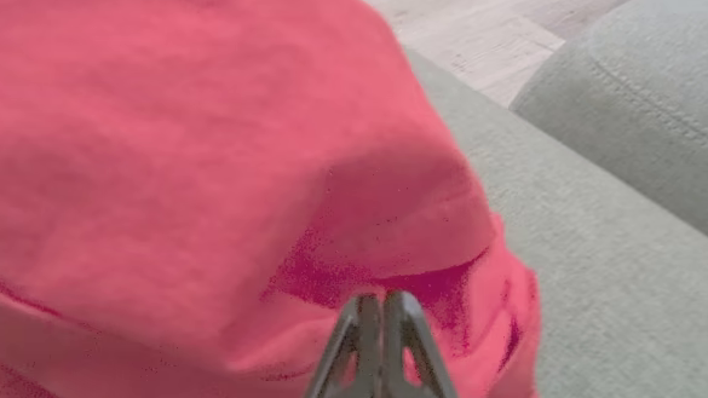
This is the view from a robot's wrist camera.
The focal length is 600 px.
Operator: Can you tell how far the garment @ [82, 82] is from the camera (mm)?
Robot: around 101 mm
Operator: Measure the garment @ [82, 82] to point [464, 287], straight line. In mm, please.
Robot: around 82 mm
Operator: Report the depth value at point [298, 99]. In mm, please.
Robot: around 109 mm
